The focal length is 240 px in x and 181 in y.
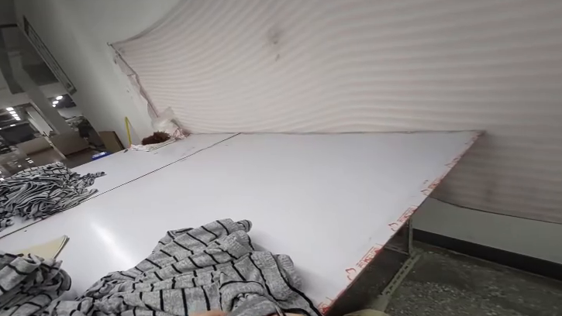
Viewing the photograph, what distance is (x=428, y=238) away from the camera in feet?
5.290

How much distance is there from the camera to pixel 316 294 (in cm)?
42.4

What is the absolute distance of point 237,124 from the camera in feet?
5.605

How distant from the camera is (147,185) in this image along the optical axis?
4.148 feet

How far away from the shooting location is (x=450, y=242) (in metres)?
1.609

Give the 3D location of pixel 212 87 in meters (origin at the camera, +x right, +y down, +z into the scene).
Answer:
(-0.464, -0.626, 1.659)

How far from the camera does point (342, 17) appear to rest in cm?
103.9

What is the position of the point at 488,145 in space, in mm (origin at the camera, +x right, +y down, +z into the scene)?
(752, -45, 1189)

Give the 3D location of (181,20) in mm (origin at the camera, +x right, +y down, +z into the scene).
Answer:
(-582, -1061, 1461)

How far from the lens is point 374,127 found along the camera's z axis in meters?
1.290

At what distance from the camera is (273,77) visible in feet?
4.449

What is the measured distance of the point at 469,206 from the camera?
1.329 m

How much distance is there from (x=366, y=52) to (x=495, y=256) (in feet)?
4.813
